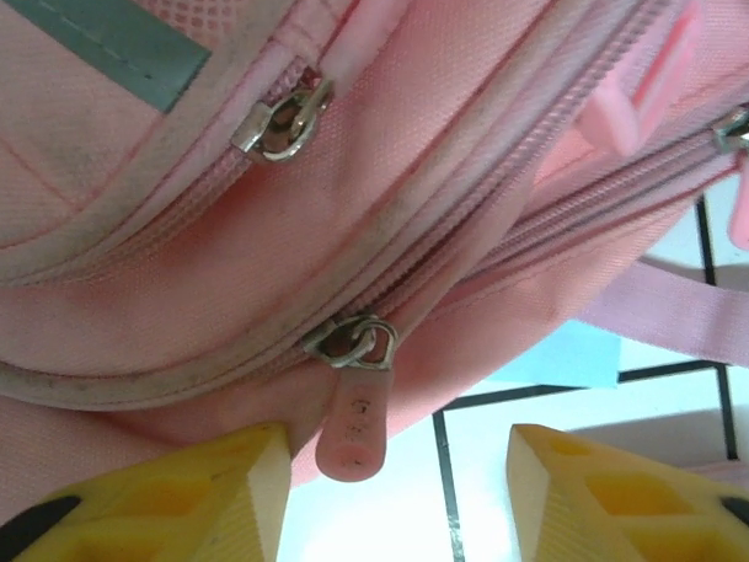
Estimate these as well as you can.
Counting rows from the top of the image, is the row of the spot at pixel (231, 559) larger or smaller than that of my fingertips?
Larger.
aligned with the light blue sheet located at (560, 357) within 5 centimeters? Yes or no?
No.
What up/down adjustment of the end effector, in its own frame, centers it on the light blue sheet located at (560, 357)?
Down 2.6 centimeters.
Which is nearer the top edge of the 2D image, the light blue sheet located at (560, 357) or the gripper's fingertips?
The light blue sheet located at (560, 357).
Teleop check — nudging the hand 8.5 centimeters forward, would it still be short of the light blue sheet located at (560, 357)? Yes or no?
No.
